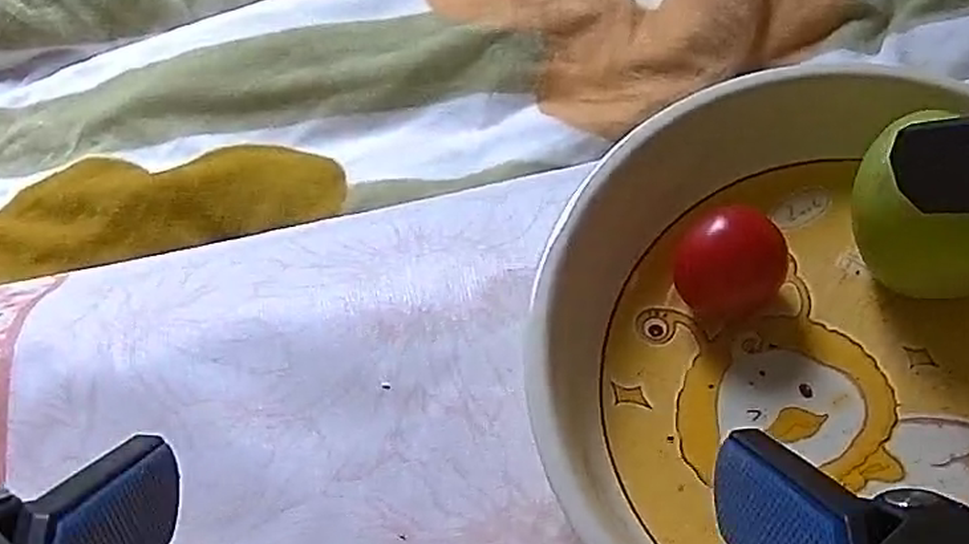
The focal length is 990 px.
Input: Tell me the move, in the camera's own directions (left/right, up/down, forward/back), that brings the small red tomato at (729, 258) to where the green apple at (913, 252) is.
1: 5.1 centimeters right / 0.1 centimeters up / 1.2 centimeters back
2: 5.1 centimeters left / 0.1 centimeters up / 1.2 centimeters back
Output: 1
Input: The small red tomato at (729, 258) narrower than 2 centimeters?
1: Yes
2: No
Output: 2
